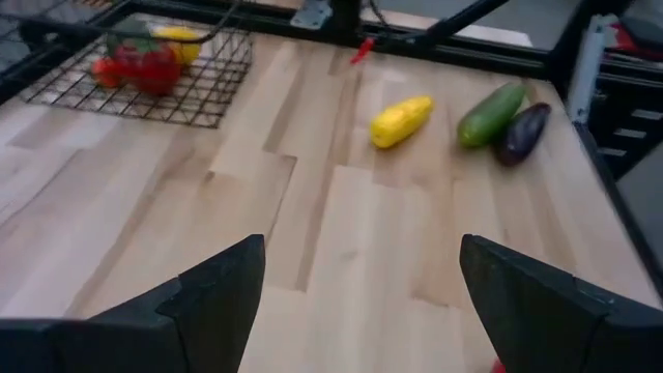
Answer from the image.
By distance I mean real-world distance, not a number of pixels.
What is the direct line distance between the spot at <404, 158> and the spot at <185, 131>?
26.0 cm
Tell me how far into the scene the spot at <77, 107> sits, measured from the camera.
40.1 cm
What depth would a depth sensor at the camera report for the spot at <139, 269>?
27.8 cm
